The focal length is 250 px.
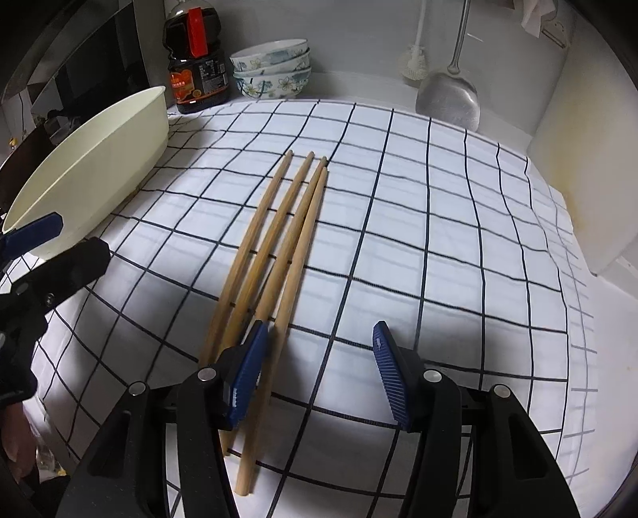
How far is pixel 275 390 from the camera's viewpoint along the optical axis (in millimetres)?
112

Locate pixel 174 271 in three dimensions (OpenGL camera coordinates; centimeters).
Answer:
(-10.0, 0.0, -14.8)

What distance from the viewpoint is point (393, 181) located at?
0.20 meters

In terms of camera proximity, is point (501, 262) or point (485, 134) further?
point (485, 134)

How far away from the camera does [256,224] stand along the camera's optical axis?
16.5 centimetres

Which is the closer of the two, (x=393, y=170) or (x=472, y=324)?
(x=472, y=324)

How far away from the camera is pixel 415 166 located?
21.4cm

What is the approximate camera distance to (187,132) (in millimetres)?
256

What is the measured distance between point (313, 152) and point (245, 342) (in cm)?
19.4

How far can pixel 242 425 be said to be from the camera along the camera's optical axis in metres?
0.10

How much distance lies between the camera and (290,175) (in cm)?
20.0

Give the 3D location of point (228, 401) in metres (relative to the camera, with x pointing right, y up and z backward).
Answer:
(-0.030, -0.042, -0.067)

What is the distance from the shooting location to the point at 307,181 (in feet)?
0.64

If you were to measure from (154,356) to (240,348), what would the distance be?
0.07 m

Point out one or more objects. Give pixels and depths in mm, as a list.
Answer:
- checked cloth [439, 239]: 165 mm

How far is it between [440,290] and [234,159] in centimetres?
21.7

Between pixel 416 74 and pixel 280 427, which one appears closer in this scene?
pixel 280 427

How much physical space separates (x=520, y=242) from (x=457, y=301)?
0.10 m
